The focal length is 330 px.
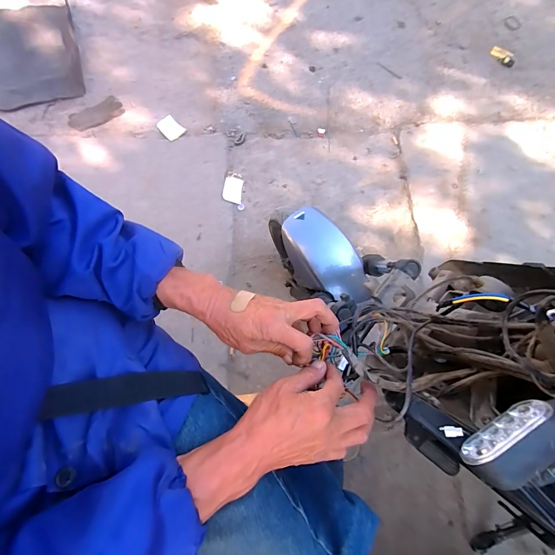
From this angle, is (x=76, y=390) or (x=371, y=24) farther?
(x=371, y=24)

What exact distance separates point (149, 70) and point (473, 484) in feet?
5.514

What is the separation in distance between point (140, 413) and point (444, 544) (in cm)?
91.9

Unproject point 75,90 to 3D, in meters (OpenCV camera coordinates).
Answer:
(-0.697, -0.645, 1.141)

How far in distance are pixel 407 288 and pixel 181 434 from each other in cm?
33.8

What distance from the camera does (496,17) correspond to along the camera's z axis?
1.371 metres

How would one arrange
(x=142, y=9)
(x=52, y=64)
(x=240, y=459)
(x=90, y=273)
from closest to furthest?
(x=240, y=459)
(x=90, y=273)
(x=52, y=64)
(x=142, y=9)

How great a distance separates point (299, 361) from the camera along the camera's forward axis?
394 mm

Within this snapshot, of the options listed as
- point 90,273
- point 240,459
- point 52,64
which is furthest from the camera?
point 52,64

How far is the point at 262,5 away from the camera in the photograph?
1345mm

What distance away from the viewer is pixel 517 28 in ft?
4.465

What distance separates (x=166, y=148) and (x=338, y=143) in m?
0.610

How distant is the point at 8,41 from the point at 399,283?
1582mm

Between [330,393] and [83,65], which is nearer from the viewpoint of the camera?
[330,393]

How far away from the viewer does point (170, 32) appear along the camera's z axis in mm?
1291

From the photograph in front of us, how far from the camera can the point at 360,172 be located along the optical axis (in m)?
1.167

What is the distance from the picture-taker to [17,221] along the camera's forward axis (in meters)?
0.294

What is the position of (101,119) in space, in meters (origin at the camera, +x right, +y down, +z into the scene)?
(-0.613, -0.549, 1.148)

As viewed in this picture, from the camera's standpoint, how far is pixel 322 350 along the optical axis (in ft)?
1.402

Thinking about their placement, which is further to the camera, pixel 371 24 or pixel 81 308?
pixel 371 24

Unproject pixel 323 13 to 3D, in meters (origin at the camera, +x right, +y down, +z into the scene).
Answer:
(0.187, -1.069, 1.339)

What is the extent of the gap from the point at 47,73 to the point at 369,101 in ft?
3.772

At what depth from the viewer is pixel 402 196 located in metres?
1.150
